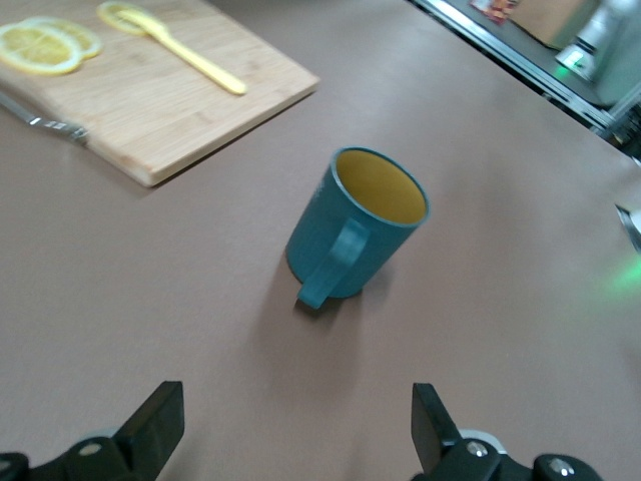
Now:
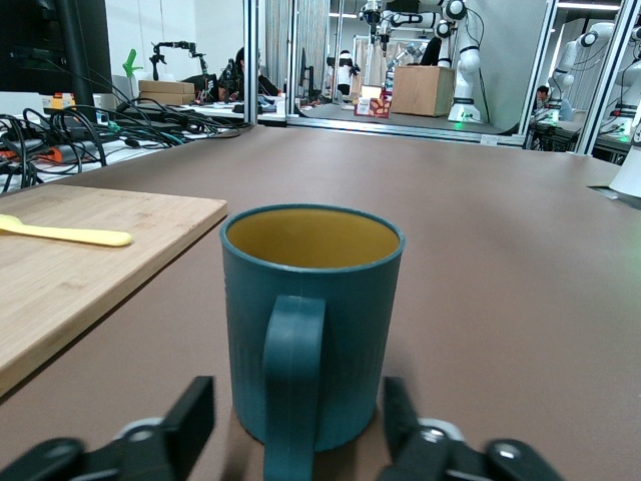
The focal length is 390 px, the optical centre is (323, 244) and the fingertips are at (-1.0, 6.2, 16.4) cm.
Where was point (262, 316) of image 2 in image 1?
[335, 222]
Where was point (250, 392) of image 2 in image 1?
[304, 254]
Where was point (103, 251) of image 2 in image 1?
[223, 93]
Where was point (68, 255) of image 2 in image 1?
[199, 85]
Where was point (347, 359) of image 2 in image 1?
[364, 261]
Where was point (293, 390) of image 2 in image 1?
[336, 267]
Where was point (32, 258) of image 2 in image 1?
[175, 76]
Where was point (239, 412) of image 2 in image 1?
[291, 260]
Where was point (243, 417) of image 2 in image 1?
[293, 264]
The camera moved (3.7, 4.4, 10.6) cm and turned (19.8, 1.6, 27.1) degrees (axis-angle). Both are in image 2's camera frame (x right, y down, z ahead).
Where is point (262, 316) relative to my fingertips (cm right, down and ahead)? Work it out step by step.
Same point in image 1: (335, 222)
Lens distortion: small
Without the rotation = (335, 222) rotated by (-19.8, -1.6, -27.1) degrees = (345, 354)
Disparity in x = 345 − 262 = 83 px
Pixels from centre = 345 − 323 = 22 px
Depth = (focal length × move right − pixels from centre × move ahead) / disparity = (390 × 3.7 − 22 × 10.6) / 83 = (1443 − 233.2) / 83 = 1209.8 / 83 = 14.6 cm
Right of the camera = (x − centre x) × depth / focal length = (262 − 323) × 14.6 / 390 = -2.3 cm
Down from the camera = (y − centre y) × depth / focal length = (316 − 244) × 14.6 / 390 = 2.7 cm
Offset = (right, down, depth) − fingertips = (-2.3, 2.7, 14.6) − (-1.0, 6.2, 16.4) = (-1.3, -3.5, -1.8) cm
Between the fingers? no
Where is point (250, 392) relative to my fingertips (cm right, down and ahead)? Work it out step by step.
Same point in image 1: (304, 254)
Lens distortion: small
Without the rotation = (304, 254) rotated by (-19.8, -1.6, -27.1) degrees = (332, 402)
Disparity in x = 332 − 250 = 82 px
Pixels from centre = 332 − 323 = 9 px
Depth = (focal length × move right − pixels from centre × move ahead) / disparity = (390 × 3.7 − 9 × 10.6) / 82 = (1443 − 95.4) / 82 = 1347.6 / 82 = 16.4 cm
Right of the camera = (x − centre x) × depth / focal length = (250 − 323) × 16.4 / 390 = -3.1 cm
Down from the camera = (y − centre y) × depth / focal length = (392 − 244) × 16.4 / 390 = 6.2 cm
Offset = (right, down, depth) − fingertips = (-3.1, 6.2, 16.4) − (-1.0, 6.2, 16.4) = (-2.1, 0.0, 0.0) cm
Between the fingers? maybe
